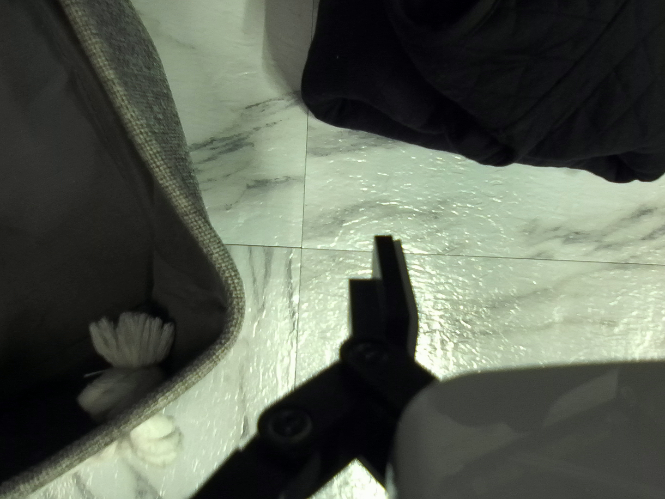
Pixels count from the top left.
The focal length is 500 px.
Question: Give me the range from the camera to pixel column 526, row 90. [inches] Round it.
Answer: Its depth is about 9in.

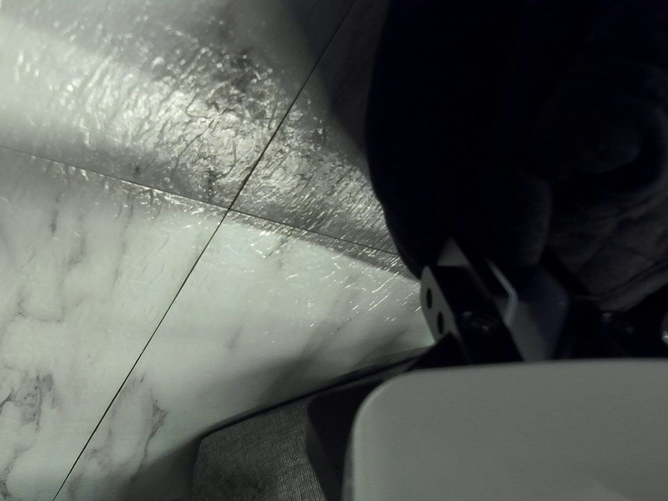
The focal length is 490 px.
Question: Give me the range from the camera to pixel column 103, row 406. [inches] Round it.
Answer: Its depth is about 12in.

